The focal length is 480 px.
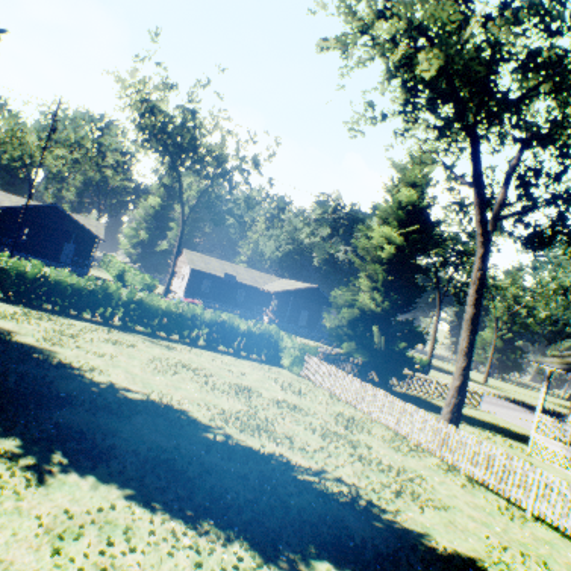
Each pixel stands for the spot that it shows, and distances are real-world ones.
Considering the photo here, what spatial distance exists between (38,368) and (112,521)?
8.05 m

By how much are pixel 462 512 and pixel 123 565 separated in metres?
9.85

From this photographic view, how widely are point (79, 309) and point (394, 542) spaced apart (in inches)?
795

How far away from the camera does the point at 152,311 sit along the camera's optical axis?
26904mm

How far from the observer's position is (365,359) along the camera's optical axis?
31236 millimetres

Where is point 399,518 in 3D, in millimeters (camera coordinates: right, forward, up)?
(2469, 11507, -5179)

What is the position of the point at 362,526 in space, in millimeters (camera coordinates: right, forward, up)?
(1523, 10512, -4916)

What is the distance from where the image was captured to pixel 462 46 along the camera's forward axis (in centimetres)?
1953

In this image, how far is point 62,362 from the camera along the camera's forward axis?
50.5ft

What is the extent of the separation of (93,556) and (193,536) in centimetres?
174

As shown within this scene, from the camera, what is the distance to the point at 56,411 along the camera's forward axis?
11.2m

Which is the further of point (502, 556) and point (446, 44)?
point (446, 44)

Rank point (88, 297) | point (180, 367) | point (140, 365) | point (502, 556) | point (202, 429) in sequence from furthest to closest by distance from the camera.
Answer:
point (88, 297) > point (180, 367) > point (140, 365) > point (202, 429) > point (502, 556)

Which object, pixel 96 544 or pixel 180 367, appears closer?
pixel 96 544

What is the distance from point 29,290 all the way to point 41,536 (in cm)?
2042

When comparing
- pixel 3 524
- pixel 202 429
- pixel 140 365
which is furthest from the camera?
pixel 140 365

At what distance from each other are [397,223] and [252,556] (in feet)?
92.2

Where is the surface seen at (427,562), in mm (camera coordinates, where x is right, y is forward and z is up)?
(2634, 9858, -5220)

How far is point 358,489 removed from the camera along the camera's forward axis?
40.8ft

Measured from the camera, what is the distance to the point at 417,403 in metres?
32.1

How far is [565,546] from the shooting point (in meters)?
13.5

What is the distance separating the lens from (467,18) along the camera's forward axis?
1720 centimetres

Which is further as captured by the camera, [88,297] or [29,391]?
[88,297]
